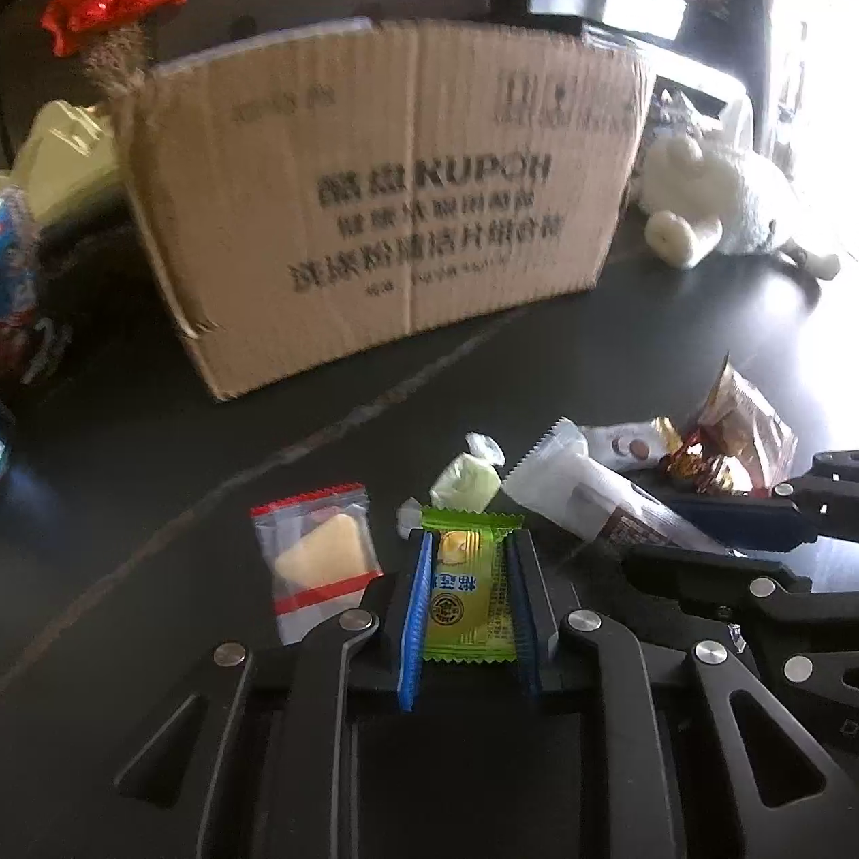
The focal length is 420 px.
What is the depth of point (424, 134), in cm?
12.3
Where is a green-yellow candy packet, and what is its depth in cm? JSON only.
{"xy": [471, 594], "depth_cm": 11.9}
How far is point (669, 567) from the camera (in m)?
0.109
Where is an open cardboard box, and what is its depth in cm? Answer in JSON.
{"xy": [392, 206], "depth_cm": 14.4}
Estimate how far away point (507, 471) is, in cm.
16.7
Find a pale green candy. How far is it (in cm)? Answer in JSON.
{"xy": [467, 481], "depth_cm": 15.1}
